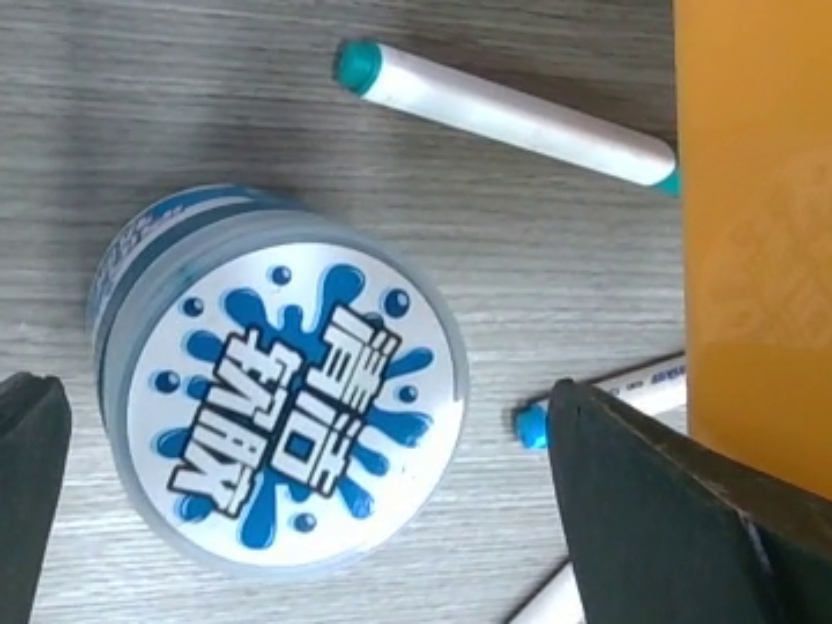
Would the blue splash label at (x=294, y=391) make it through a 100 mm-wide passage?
Yes

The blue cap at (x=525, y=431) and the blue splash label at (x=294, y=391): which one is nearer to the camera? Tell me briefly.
Going with the blue splash label.

